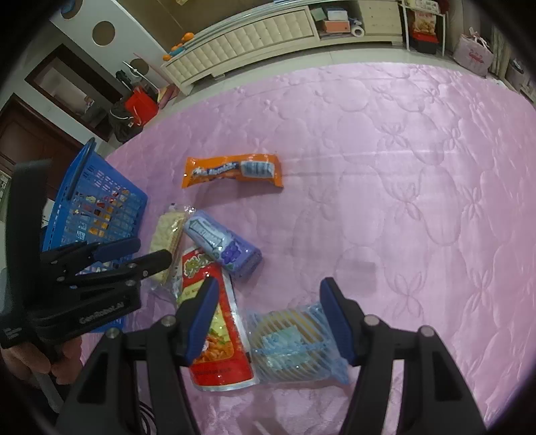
Which way should the gripper drift, left or right, to steer clear of the pink cloth near (408,195)?
left
If the frame stays fixed, which way must the picture move to put the blue basket near (99,206) in the centre, left or right?
right
